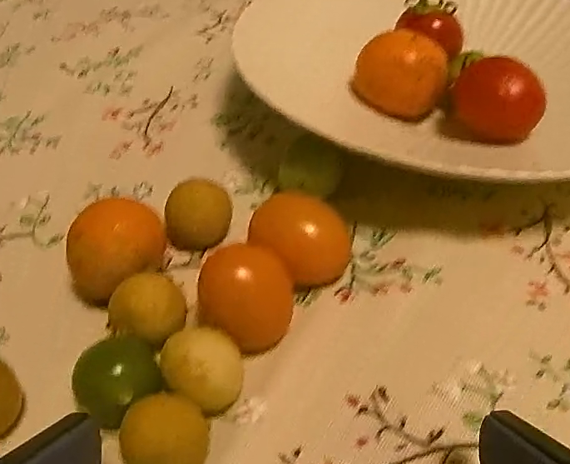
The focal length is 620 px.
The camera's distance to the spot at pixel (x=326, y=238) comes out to 20.9 centimetres.
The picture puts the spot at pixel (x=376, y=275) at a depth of 21.9 centimetres.
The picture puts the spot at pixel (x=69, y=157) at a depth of 29.0 centimetres.
